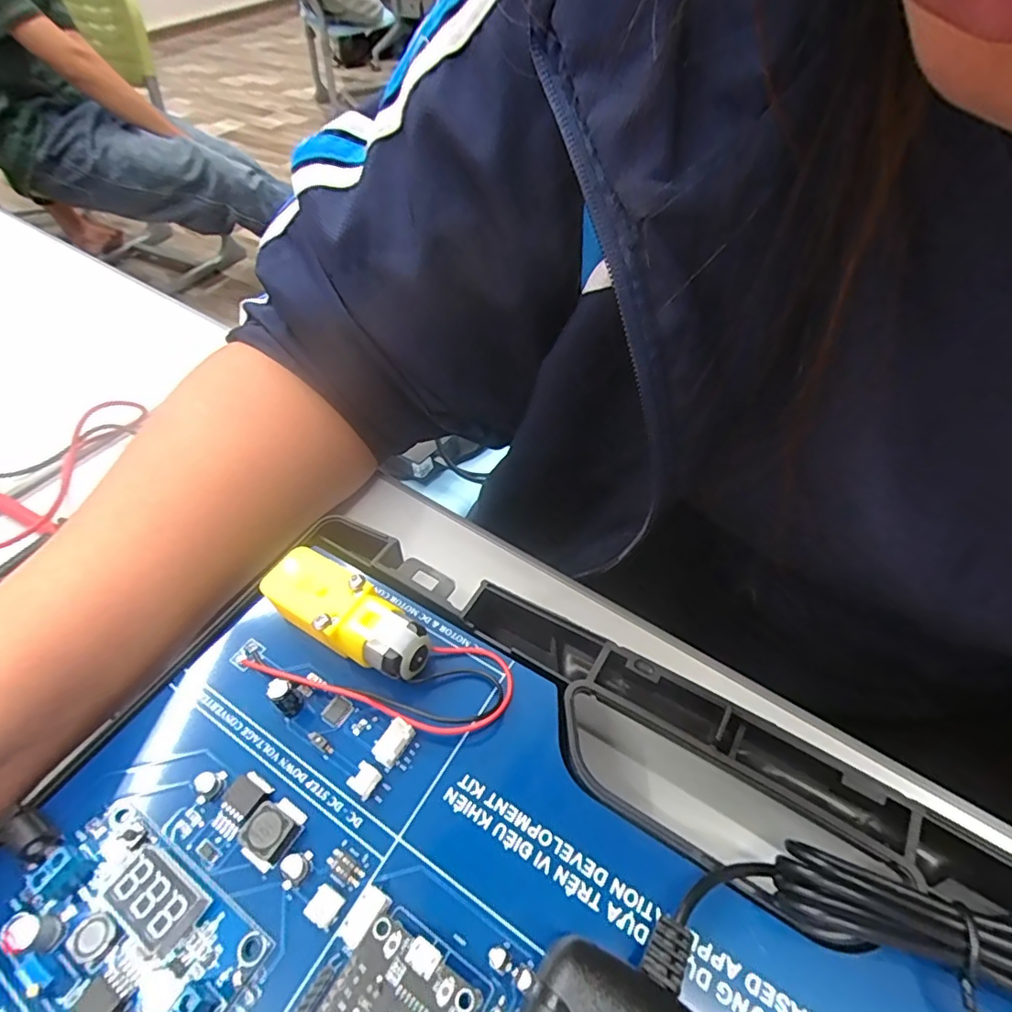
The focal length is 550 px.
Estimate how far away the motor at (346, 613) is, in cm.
19.5
